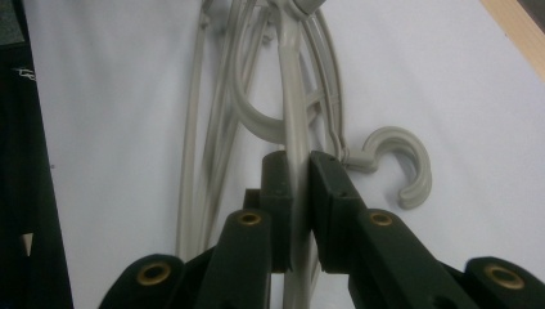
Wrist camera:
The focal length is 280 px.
The picture puts the surface at (153, 101) at a depth of 0.245 meters.
The picture puts the surface at (75, 218) at a depth of 0.206 meters.
Of the surface at (392, 61) and the surface at (95, 296), the one nearer the lens is the surface at (95, 296).
The distance between the lens and the surface at (492, 26) is 0.342 meters.
Going straight from the surface at (492, 26) to the surface at (95, 296) covers 0.493 meters.
The surface at (89, 170) has a depth from the camera of 0.218 meters.
Seen from the camera, the surface at (225, 170) lies at a depth of 0.232 meters.
Taking depth into account, the surface at (225, 170) and the surface at (89, 170) are 0.106 meters apart.
